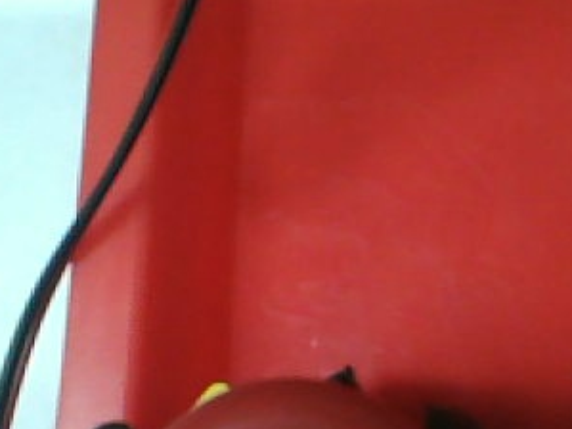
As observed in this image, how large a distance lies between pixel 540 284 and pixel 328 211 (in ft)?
0.144

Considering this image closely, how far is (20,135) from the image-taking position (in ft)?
0.685

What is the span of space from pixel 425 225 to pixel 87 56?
86 millimetres

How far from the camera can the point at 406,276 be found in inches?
7.26

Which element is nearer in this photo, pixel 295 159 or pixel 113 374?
pixel 113 374

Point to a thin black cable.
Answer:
[79, 236]

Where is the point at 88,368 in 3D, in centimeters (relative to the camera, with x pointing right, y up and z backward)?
(-3.4, -2.7, -16.2)

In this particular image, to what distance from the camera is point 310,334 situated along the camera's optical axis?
0.605ft

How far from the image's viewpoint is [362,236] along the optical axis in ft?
0.616

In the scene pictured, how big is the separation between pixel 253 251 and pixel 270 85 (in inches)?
1.44

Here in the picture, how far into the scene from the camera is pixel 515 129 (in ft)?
0.619

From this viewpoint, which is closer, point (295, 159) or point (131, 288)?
point (131, 288)

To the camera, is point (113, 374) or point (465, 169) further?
point (465, 169)

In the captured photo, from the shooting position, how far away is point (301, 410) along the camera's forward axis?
9.7 cm

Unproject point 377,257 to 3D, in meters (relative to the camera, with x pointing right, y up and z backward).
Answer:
(0.018, -0.009, -0.186)

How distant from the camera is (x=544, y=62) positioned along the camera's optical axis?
0.191m

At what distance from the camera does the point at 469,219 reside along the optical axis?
185 millimetres

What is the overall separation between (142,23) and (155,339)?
0.061 meters
